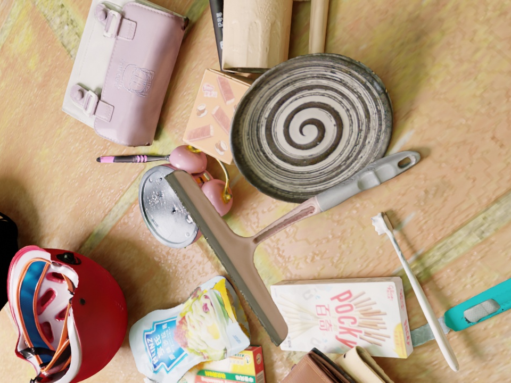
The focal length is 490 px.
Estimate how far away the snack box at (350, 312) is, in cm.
58.3
